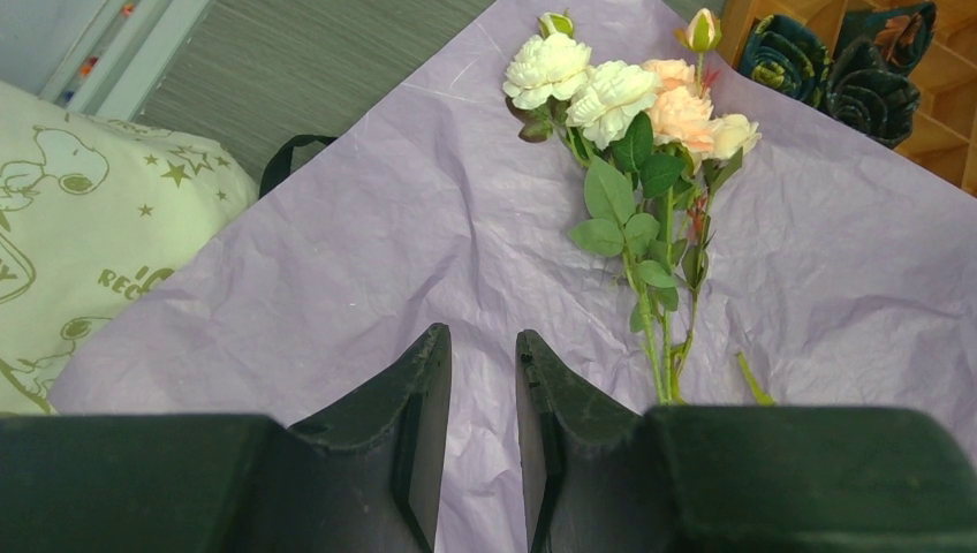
Imagine wiping the image blank with a sideways stroke beginning at the left border. Does the beige printed cloth seen at (123,190) vanish ahead of the centre point? -> Yes.
If the beige printed cloth seen at (123,190) were shoved to the left across the picture, would it head toward the edge or the middle? -> The edge.
